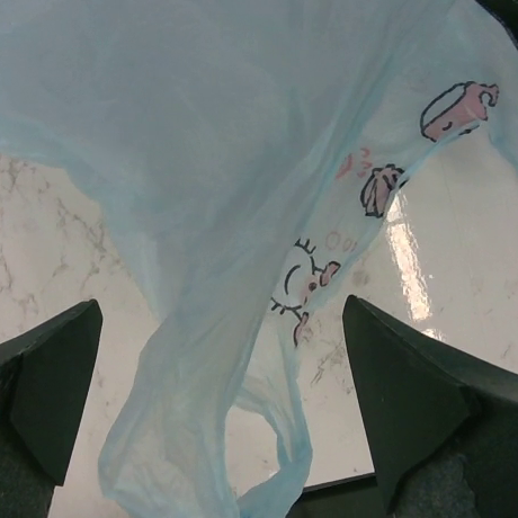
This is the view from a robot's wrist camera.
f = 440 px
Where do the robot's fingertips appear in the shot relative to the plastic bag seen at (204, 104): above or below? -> below
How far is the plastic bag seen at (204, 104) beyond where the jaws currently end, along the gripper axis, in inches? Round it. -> 8
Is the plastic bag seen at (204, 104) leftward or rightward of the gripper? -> left
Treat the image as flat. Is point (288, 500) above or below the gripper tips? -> below
